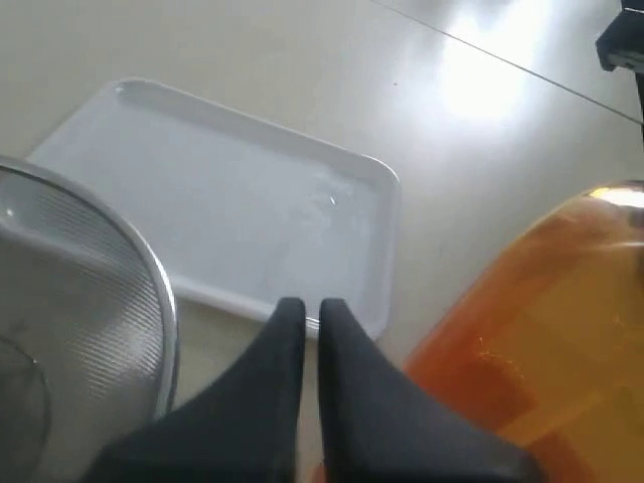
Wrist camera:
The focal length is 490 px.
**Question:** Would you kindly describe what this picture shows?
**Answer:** A dark two-fingered gripper is above a shiny table with a white tray, a mesh strainer on the left and a translucent orange dish on the right.

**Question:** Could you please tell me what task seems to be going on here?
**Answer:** Possibly handling kitchen items

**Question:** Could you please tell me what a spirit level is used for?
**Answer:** Checking whether a surface is level

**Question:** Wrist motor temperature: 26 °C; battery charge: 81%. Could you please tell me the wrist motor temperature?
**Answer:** The wrist motor temperature is 26 °C.

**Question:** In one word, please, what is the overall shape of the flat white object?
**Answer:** Rectangular

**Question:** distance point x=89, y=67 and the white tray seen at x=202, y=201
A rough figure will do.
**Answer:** It comes to 19 centimeters.

